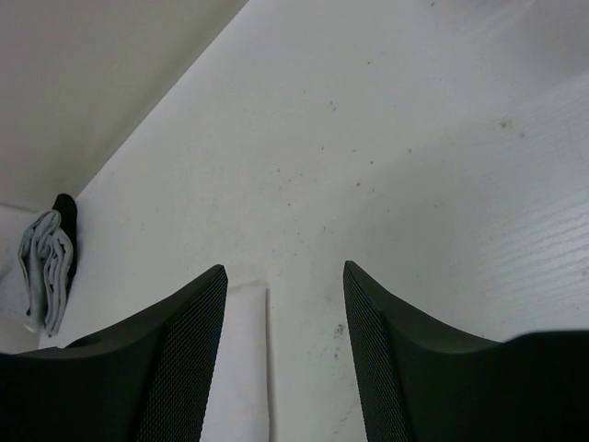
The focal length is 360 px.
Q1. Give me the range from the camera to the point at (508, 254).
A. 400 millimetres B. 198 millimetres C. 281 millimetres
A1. B

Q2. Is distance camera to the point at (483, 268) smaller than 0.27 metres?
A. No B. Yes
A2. B

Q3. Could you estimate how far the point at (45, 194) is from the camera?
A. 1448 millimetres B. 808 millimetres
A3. B

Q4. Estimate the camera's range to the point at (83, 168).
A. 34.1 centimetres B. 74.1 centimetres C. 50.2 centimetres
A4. B

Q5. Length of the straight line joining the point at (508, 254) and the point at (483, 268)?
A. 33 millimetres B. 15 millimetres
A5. B

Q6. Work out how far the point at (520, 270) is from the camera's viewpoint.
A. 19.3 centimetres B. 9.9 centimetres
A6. A

